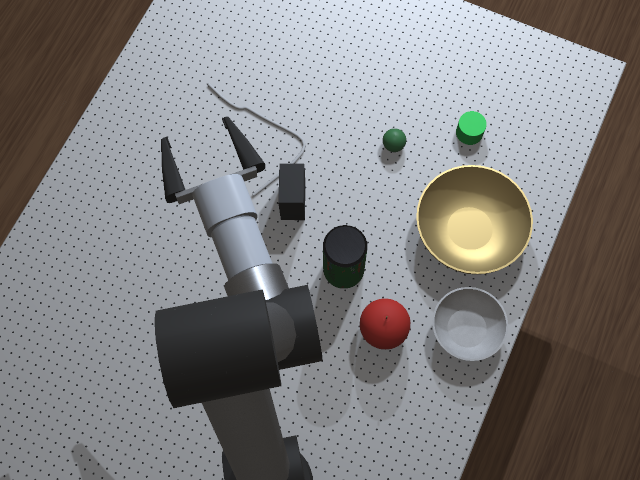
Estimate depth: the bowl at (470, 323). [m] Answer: 1.3 m.
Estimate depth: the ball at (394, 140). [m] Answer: 1.4 m.
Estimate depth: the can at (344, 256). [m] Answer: 1.3 m.
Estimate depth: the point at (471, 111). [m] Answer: 1.4 m.
